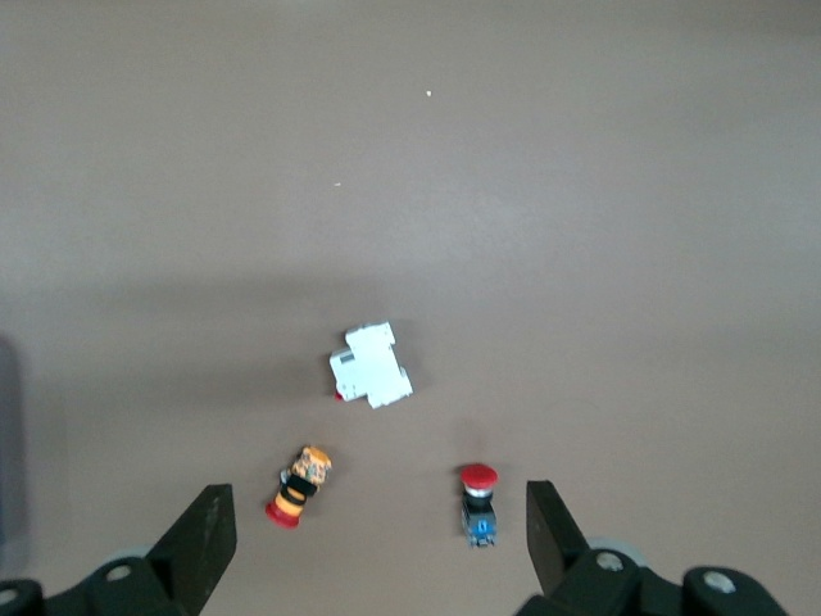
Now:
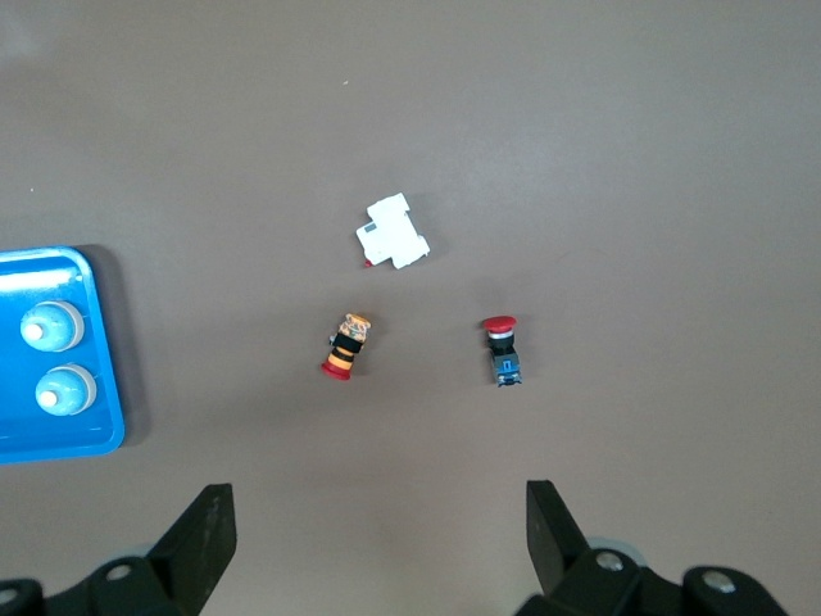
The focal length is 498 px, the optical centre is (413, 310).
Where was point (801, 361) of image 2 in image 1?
[774, 534]
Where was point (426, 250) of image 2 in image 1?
[408, 391]
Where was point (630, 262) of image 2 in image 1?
[620, 418]
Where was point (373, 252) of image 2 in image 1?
[347, 385]
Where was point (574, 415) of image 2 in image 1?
hidden
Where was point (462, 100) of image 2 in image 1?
[466, 225]
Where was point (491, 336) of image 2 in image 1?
[468, 491]
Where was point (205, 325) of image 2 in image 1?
[124, 441]
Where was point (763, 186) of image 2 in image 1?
[757, 355]
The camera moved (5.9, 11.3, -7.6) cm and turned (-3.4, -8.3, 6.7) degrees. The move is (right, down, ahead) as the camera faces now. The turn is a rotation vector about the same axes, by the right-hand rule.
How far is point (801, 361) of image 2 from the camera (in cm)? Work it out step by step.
Match in image 1: (774, 534)
Lens distortion: small
Without the rotation = (774, 534) rotated by (3.4, 8.3, -6.7) degrees = (913, 474)
Shift in y = 474 - 361 = 113 px
Pixels from centre = 474 - 310 = 164 px
Depth = (focal length · move down - pixels from centre · move ahead) / shift = (498 · 11.3 - 164 · (-7.6)) / 113 = (5627.4 - (-1246.4)) / 113 = 6873.8 / 113 = 60.8 cm
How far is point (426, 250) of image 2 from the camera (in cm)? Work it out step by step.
Match in image 1: (408, 391)
Lens distortion: small
Without the rotation = (408, 391) rotated by (3.4, 8.3, -6.7) degrees = (488, 357)
Shift in y = 357 - 250 = 107 px
Pixels from centre = 357 - 310 = 47 px
Depth = (focal length · move down - pixels from centre · move ahead) / shift = (498 · 11.3 - 47 · (-7.6)) / 107 = (5627.4 - (-357.2)) / 107 = 5984.6 / 107 = 55.9 cm
